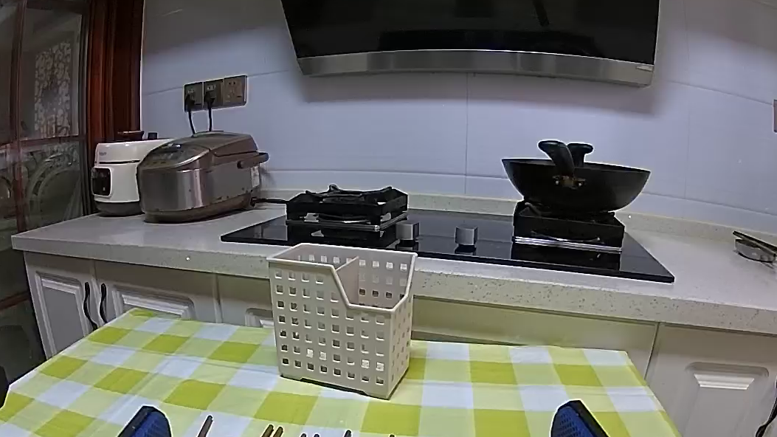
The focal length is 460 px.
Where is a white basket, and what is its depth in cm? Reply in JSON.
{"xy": [341, 303], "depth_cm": 47.5}
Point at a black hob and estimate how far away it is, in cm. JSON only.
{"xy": [599, 246], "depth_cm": 74.0}
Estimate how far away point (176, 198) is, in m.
1.014
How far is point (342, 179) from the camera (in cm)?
128.4
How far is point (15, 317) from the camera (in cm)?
123.2
